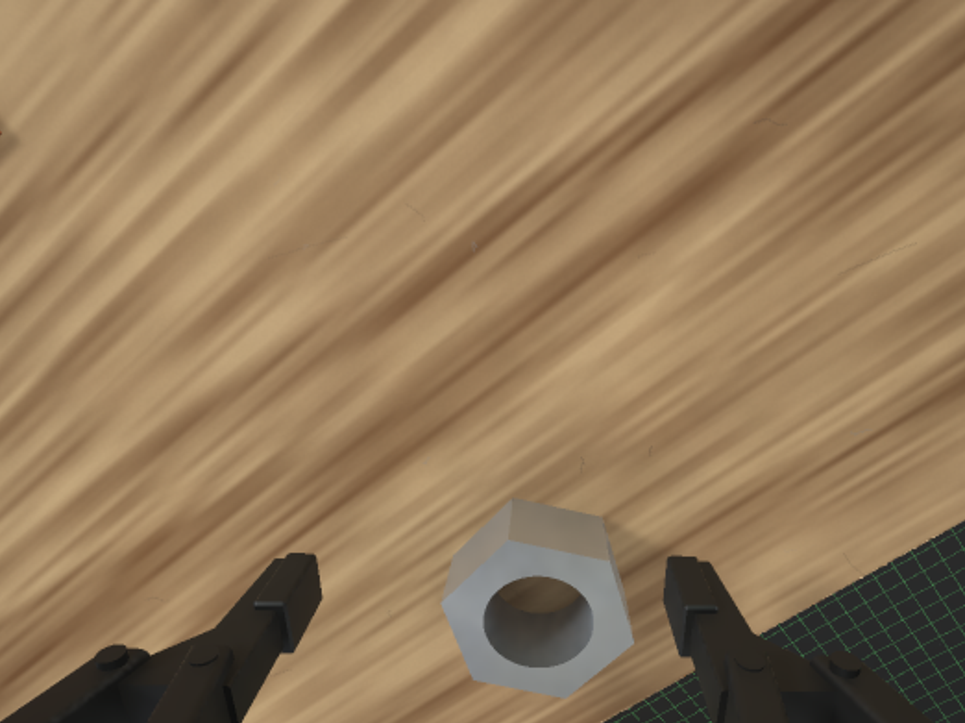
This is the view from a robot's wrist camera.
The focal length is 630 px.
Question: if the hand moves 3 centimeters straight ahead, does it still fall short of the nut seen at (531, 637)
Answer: Nope.

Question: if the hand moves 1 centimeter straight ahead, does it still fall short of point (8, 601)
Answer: Yep.

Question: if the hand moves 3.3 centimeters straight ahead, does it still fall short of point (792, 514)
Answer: Nope.

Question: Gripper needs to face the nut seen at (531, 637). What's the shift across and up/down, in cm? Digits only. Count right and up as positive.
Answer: 0.8, -2.5

